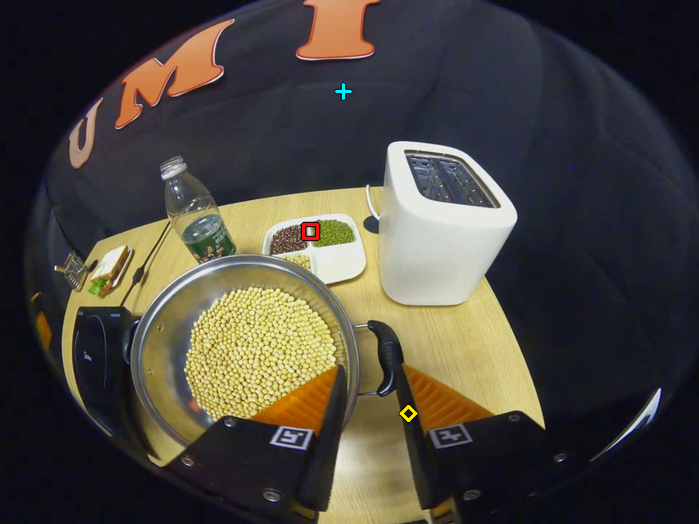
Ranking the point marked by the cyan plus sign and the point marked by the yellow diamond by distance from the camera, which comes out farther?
It's the point marked by the cyan plus sign.
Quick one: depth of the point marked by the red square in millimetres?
It's about 390 millimetres away.
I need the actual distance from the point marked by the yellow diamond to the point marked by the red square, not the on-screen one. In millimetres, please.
The distance is about 349 millimetres.
